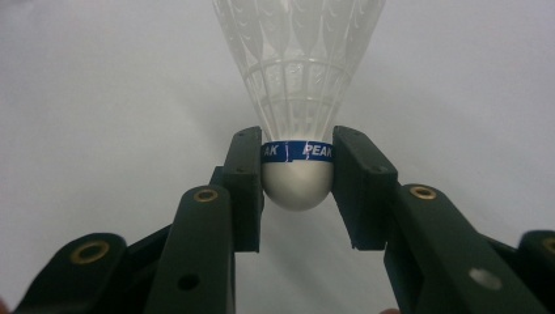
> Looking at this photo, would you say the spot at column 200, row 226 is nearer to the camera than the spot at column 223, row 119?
Yes
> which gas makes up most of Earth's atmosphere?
Nitrogen
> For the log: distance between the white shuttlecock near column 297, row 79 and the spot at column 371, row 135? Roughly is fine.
0.09 m
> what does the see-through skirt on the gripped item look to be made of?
Plastic or nylon
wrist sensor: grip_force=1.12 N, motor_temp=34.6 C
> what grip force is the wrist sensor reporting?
The grip force is 1.12 N.
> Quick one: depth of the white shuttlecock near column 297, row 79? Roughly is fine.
0.09 m
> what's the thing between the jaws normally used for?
Playing badminton
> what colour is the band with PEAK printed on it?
The band is blue with white lettering.
